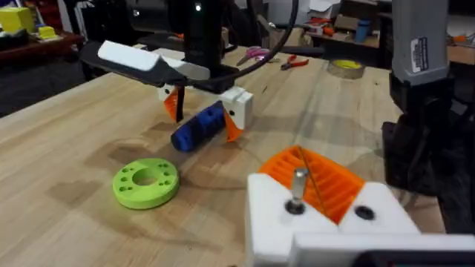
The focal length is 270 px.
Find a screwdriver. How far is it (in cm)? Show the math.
Position in the image: (194, 130)
Opposite edges: (193, 117), (208, 138)
Size in the image = √((208 - 193)² + (138 - 117)²) = 26 px
True size ≈ 4.6 cm
Depth = focal length × true size / size in the image = 270 × 4.6 / 26 = 47.8 cm
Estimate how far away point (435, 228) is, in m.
0.348
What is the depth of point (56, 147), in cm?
46.0
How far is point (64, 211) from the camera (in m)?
0.348
